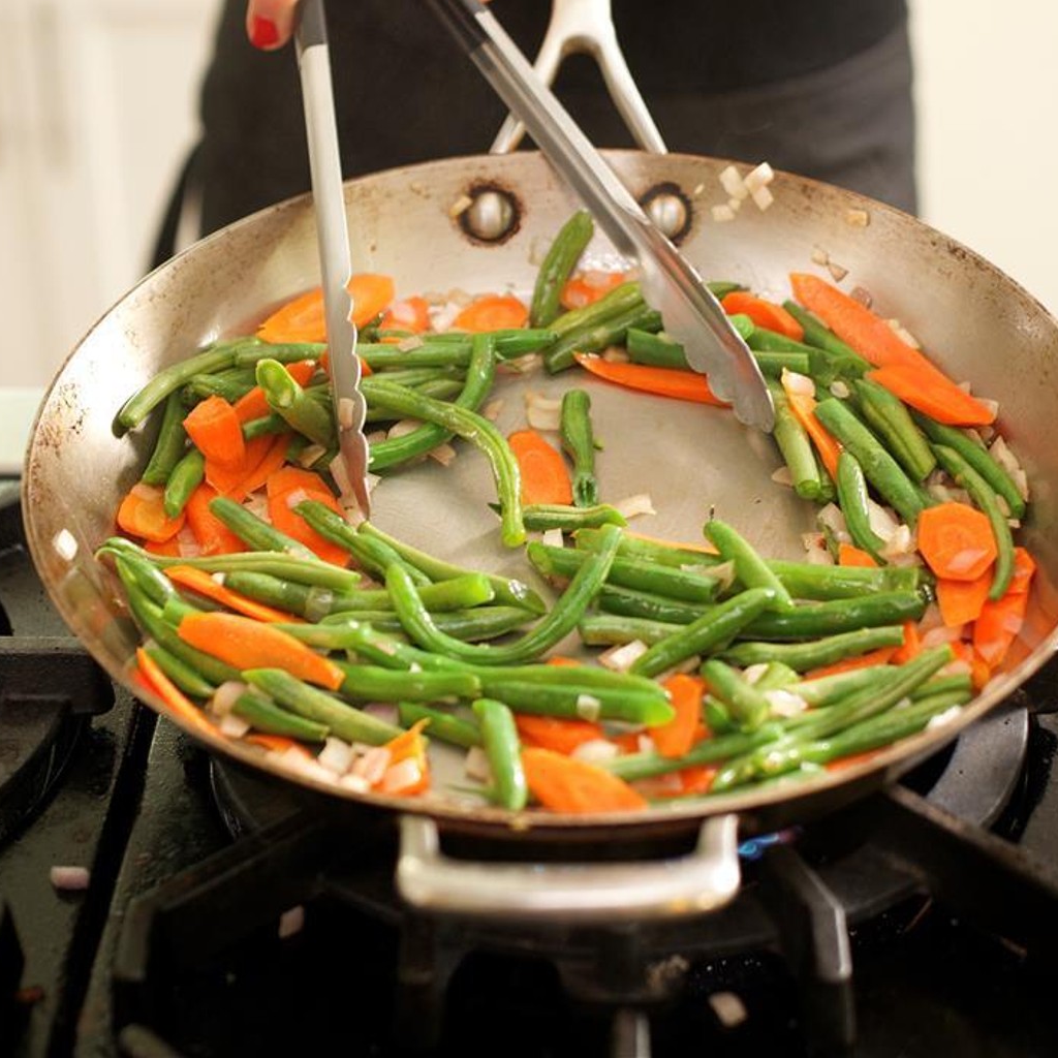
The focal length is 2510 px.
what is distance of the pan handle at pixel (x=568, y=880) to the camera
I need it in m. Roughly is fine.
approx. 0.58m

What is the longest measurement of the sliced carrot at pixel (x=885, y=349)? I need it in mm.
approx. 77mm

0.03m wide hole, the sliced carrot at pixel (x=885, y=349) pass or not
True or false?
true

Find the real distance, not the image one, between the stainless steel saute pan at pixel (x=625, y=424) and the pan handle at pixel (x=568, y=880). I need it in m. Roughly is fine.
approx. 0.25m

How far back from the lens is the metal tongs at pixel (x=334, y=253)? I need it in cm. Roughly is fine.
approx. 74cm

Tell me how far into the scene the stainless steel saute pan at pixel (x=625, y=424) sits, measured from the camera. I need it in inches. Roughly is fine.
approx. 32in

